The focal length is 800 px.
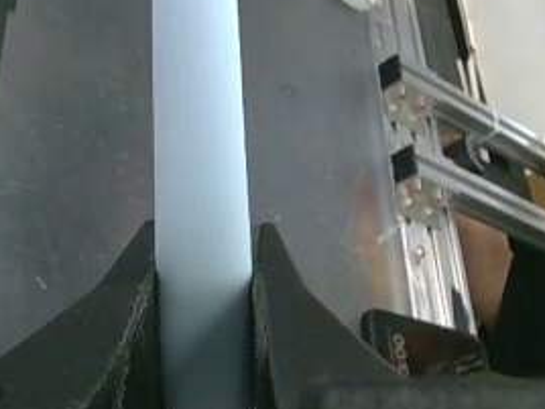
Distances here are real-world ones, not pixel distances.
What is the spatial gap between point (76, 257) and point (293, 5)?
1.251ft

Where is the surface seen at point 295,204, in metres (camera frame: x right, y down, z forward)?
(0.018, -0.001, 0.644)

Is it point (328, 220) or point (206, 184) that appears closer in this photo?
point (206, 184)

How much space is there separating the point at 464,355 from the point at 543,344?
1.282 ft

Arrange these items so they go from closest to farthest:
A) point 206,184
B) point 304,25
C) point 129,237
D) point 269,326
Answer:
1. point 269,326
2. point 206,184
3. point 129,237
4. point 304,25

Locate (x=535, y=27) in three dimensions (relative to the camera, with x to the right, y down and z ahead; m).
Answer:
(0.856, -0.577, 2.575)

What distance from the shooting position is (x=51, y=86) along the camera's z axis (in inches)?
20.61

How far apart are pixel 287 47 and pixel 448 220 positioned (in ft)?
0.757

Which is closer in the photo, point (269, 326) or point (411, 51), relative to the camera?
point (269, 326)

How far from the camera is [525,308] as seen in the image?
1.048 meters

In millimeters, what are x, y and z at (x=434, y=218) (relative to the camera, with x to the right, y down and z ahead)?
(153, 12, 767)

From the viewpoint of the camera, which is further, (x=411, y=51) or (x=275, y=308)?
(x=411, y=51)

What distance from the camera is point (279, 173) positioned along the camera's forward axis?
0.644 m

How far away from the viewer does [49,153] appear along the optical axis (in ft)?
1.645

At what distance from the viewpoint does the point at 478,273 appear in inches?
39.88

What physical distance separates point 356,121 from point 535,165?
299 millimetres

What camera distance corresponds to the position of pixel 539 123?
250.7cm

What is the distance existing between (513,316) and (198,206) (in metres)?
1.002

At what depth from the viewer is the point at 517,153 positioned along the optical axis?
3.013ft

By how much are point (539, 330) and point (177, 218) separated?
0.992m

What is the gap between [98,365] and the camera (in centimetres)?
8.4

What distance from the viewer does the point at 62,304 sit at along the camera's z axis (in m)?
0.466

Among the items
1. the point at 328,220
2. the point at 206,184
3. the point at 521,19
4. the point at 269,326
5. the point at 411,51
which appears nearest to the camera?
the point at 269,326
